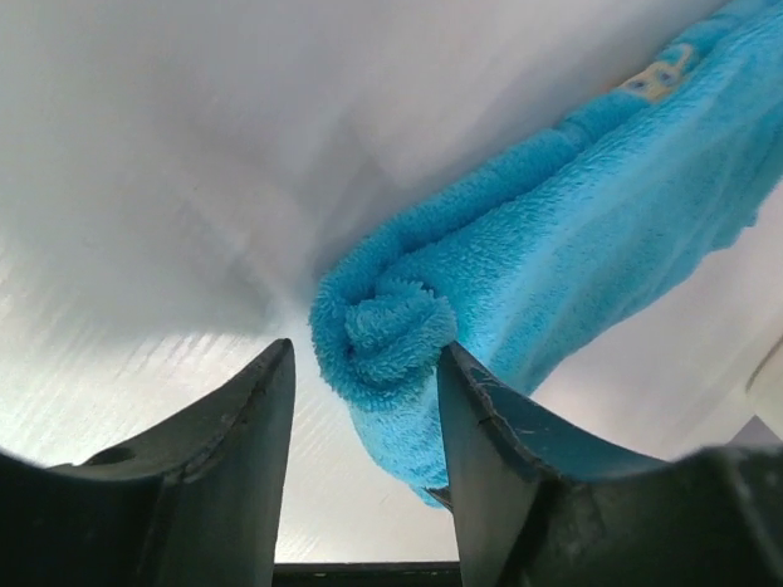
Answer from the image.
Robot, how far forward along the approach axis is the blue towel seen at (510, 267) from your fingertips, in centimeters? Number only. -> 2.0
How far sideways must you move the gripper to be aligned with the blue towel seen at (510, 267), in centimeters? Number only. Positive means right. -> 4.1
